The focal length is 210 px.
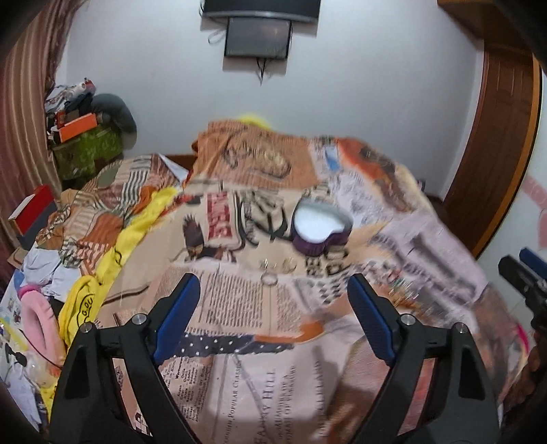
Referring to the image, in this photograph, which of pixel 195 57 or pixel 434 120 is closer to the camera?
pixel 195 57

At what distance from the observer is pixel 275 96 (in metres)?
1.241

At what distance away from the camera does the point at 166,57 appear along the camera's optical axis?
966mm

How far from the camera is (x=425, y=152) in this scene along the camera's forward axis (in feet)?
4.954

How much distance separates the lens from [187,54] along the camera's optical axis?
98.2cm

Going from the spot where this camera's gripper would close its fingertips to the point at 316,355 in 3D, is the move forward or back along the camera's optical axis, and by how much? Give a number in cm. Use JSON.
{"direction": "forward", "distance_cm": 3.2}

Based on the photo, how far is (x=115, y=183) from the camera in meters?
0.738

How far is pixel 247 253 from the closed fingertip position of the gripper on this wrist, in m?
0.170

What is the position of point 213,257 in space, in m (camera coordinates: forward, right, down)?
(0.270, -0.081, 0.050)

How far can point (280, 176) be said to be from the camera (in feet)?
1.994

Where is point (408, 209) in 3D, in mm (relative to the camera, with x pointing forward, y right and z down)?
(472, 352, -29)

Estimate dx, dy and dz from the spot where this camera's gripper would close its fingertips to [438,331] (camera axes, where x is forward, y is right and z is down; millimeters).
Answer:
(-74, 68, 11)

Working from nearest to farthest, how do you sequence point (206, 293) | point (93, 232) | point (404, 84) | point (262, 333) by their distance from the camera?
point (262, 333)
point (206, 293)
point (93, 232)
point (404, 84)

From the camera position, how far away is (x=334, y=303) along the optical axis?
22.0 cm

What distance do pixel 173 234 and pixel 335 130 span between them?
1430 mm

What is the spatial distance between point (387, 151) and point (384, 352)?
1825 mm

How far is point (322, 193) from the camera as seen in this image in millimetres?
431

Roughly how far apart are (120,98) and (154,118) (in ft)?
1.106

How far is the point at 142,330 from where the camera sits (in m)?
0.060

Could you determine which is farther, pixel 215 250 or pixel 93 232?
pixel 93 232

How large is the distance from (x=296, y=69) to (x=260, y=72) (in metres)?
0.242

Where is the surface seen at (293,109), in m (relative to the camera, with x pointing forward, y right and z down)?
(1.303, 0.131, -0.765)

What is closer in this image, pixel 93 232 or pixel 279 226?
pixel 279 226

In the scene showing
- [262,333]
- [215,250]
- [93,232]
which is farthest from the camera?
[93,232]

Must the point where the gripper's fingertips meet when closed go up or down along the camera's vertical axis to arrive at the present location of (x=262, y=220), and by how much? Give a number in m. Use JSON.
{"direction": "up", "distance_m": 0.035}

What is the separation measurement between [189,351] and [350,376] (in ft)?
0.500

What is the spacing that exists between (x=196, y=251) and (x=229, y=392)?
0.198m
